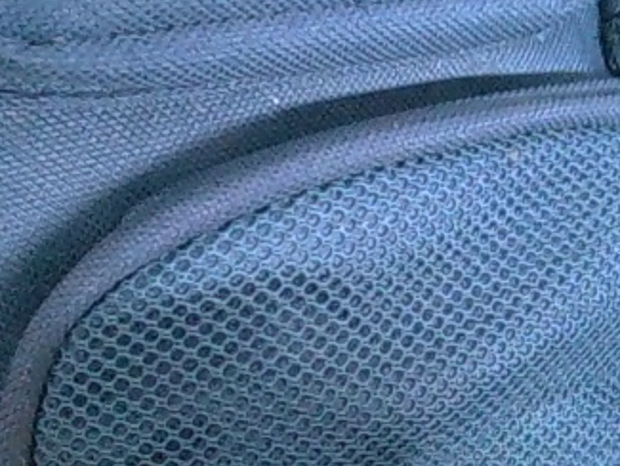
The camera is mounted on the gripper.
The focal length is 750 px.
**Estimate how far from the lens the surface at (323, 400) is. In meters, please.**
0.10 m, roughly.

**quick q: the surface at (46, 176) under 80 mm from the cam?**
No

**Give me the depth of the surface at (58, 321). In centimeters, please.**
About 9 cm.

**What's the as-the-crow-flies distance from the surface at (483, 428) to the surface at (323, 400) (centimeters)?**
They're about 3 cm apart.

